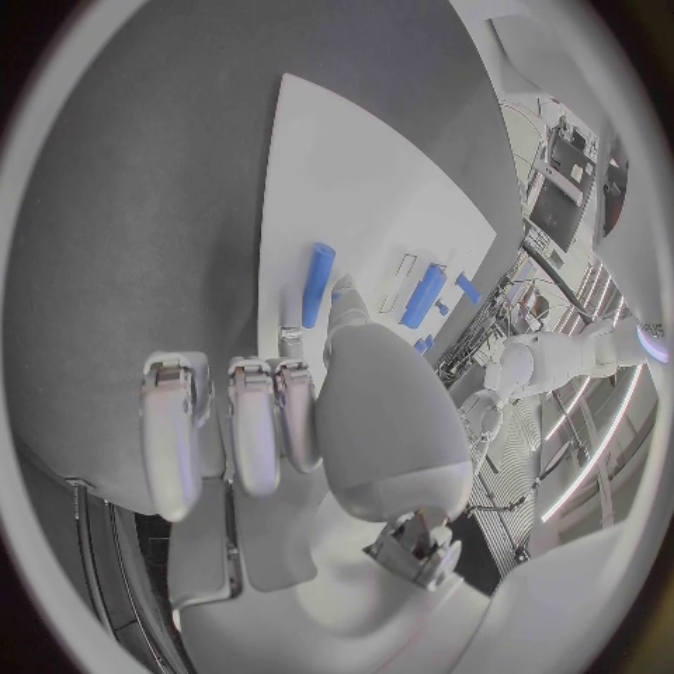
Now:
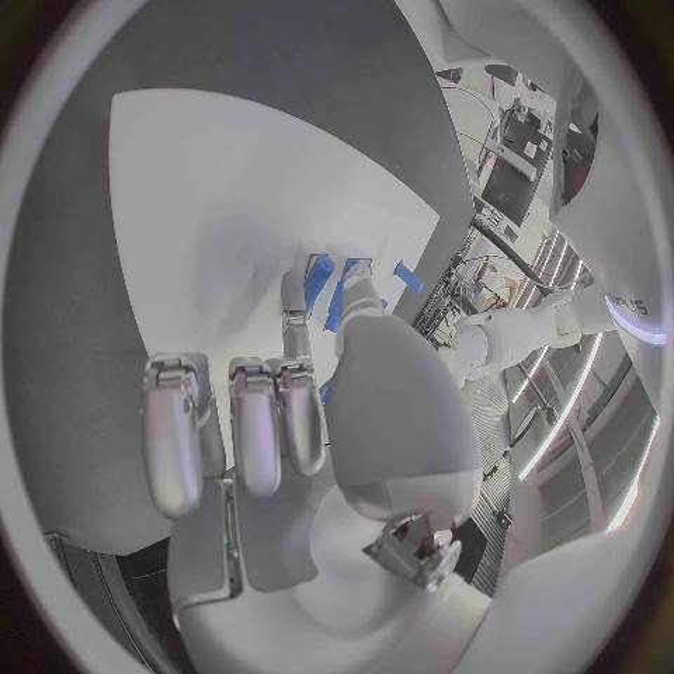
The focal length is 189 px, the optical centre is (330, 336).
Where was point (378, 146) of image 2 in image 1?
[458, 168]
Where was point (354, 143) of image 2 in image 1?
[443, 164]
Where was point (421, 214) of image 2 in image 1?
[482, 230]
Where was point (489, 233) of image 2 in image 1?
[536, 256]
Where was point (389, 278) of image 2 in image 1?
[452, 287]
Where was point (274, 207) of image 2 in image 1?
[385, 205]
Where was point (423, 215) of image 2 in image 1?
[483, 231]
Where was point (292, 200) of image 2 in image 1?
[398, 202]
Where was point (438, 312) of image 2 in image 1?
[483, 332]
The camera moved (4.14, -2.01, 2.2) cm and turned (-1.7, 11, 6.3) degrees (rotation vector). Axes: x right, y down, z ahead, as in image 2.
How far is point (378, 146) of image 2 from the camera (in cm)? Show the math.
In image 1: (458, 168)
Lens distortion: too large to triangulate
Estimated depth ≈ 12.2 cm
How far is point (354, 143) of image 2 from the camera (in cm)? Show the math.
In image 1: (443, 164)
Lens distortion: too large to triangulate
Estimated depth ≈ 10.9 cm
